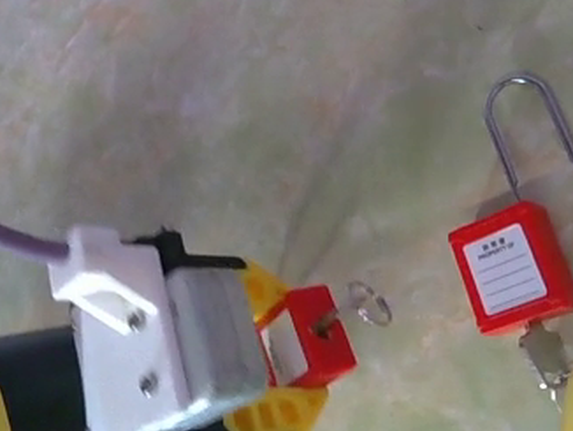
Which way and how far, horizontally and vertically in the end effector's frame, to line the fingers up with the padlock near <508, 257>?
You'd move 0.095 meters to the right and 0.087 meters down.
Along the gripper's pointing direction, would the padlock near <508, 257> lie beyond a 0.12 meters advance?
Yep
